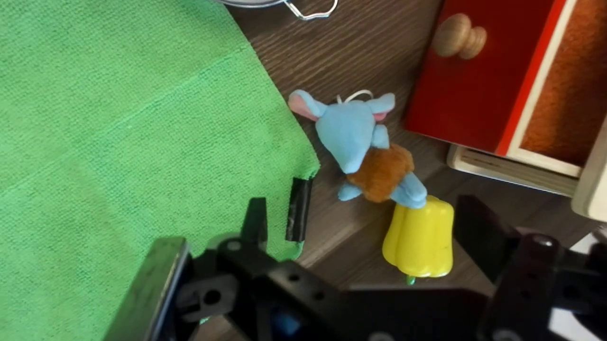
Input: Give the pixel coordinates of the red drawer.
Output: (473, 90)
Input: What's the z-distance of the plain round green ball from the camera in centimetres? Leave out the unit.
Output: Not visible.
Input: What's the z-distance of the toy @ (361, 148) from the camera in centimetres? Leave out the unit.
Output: 21.5
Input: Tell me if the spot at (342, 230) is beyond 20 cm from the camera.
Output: Yep.
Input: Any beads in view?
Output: Nope.
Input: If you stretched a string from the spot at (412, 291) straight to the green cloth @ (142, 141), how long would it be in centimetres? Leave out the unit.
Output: 18.2
